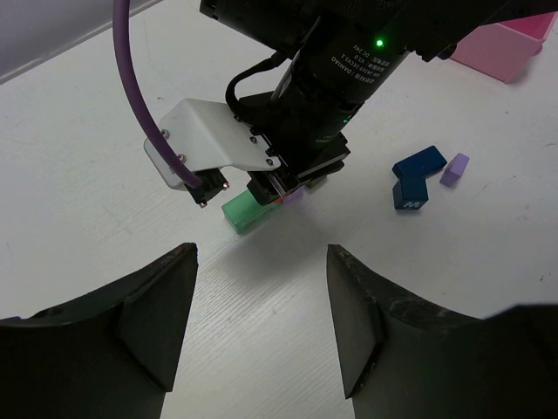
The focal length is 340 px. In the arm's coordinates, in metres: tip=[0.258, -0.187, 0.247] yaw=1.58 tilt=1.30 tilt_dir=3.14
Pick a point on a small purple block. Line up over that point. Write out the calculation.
Small purple block: at (454, 170)
Going straight down, the gripper lands at: (264, 318)
Offset right in the image: about 0.220 m
Offset up in the image: about 0.160 m
Image right, in the arm's axes = (cos(yaw), sin(yaw)) = (cos(1.58), sin(1.58)) = (-0.009, 1.000)
Image up, in the arm's axes = (-sin(yaw), cos(yaw)) = (-1.000, -0.009)
Move = offset right * image right + offset up * image up = 0.220 * (-0.009, 1.000) + 0.160 * (-1.000, -0.009) = (-0.162, 0.219) m
Target = tip + move = (0.258, -0.187) + (-0.162, 0.219) = (0.096, 0.032) m
Length of the move = sqrt((-0.162)^2 + 0.219^2) = 0.272 m
Lined up to begin with (within 0.02 m)? 0.272 >= 0.02, so no
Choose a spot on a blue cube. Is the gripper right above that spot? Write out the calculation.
Blue cube: at (410, 189)
Going straight down, the gripper lands at: (264, 318)
Offset right in the image: about 0.165 m
Offset up in the image: about 0.136 m
Image right, in the arm's axes = (cos(yaw), sin(yaw)) = (cos(1.58), sin(1.58)) = (-0.009, 1.000)
Image up, in the arm's axes = (-sin(yaw), cos(yaw)) = (-1.000, -0.009)
Move = offset right * image right + offset up * image up = 0.165 * (-0.009, 1.000) + 0.136 * (-1.000, -0.009) = (-0.137, 0.164) m
Target = tip + move = (0.258, -0.187) + (-0.137, 0.164) = (0.121, -0.023) m
Length of the move = sqrt((-0.137)^2 + 0.164^2) = 0.214 m
Lined up (within 0.02 m)? 0.214 >= 0.02, so no
